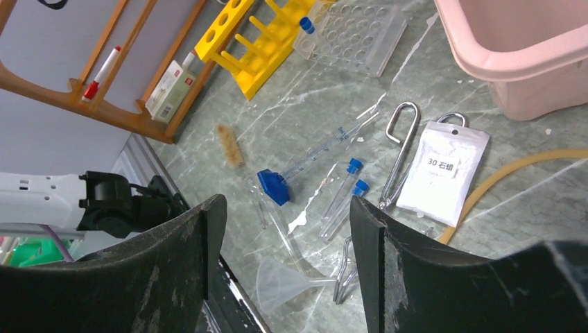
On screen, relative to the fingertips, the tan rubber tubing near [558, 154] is higher.
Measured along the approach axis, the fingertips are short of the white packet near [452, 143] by 12.4 cm.
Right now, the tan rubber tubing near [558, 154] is 24.8 cm from the gripper tips.
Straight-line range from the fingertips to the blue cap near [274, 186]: 22.7 cm.
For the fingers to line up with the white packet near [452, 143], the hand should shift 15.5 cm to the right.
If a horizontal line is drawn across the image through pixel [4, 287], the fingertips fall above it.
